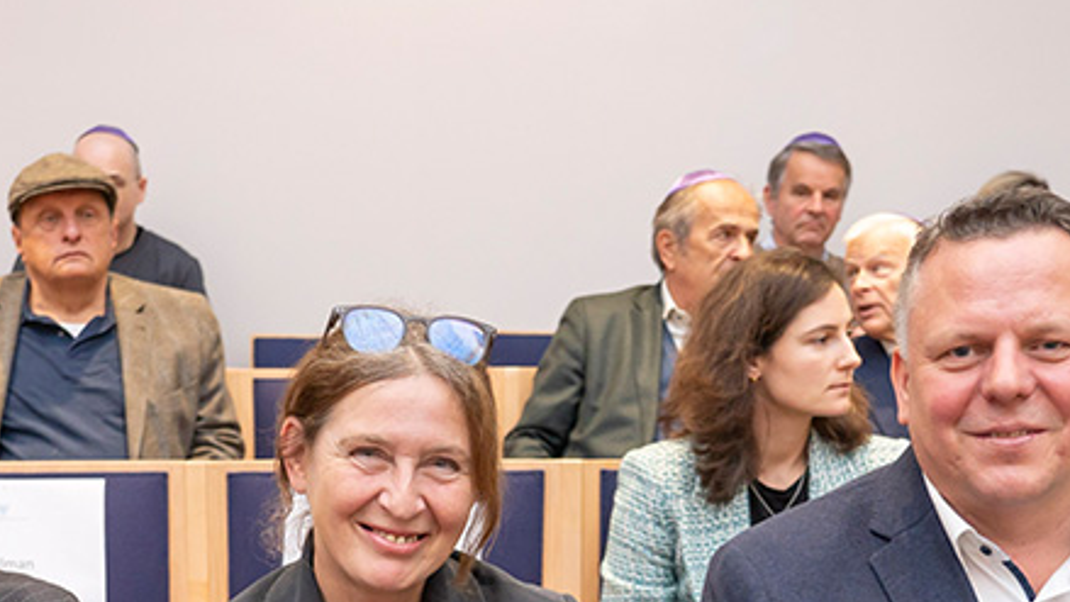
Input: From end to end, how long is the eyeglasses at <408, 327>?
Options: 0.23 metres | 0.15 metres
Output: 0.15 metres
Input: Depth of the white name card at <32, 532> from the viewer?
Options: 1.98 metres | 3.41 metres
Output: 3.41 metres
Input: Quick one: depth of the eyeglasses at <408, 327>?
Options: 6.34 metres | 10.37 metres | 3.87 metres | 2.37 metres
Output: 2.37 metres
Input: Let me check the distance from the eyeglasses at <408, 327> to the white name card at <32, 532>.
Options: 1.93 metres | 1.16 metres | 0.70 metres
Output: 1.16 metres
